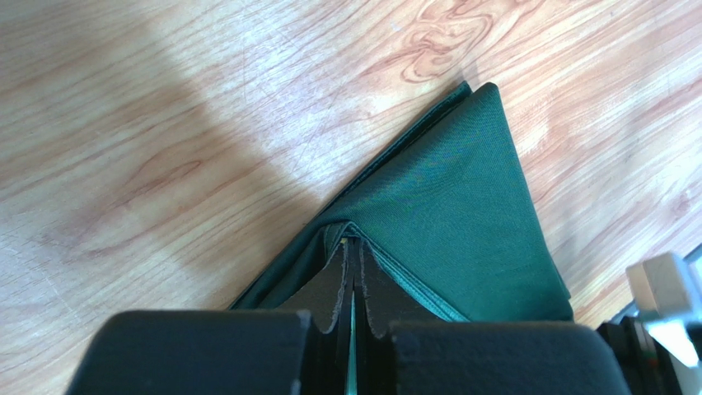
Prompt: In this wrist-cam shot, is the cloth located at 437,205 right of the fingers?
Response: Yes.

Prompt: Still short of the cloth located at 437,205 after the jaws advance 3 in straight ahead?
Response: No.

